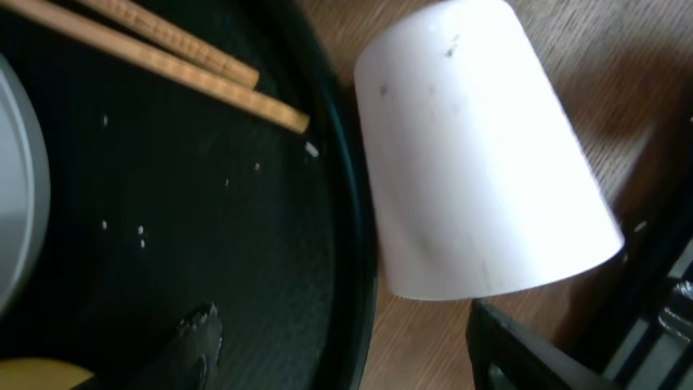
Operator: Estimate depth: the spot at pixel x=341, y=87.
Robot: approx. 145 millimetres
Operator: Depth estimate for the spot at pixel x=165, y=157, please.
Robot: approx. 154 millimetres
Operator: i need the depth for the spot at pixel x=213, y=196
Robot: approx. 156 millimetres
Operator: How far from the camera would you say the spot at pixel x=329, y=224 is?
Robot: approx. 160 millimetres
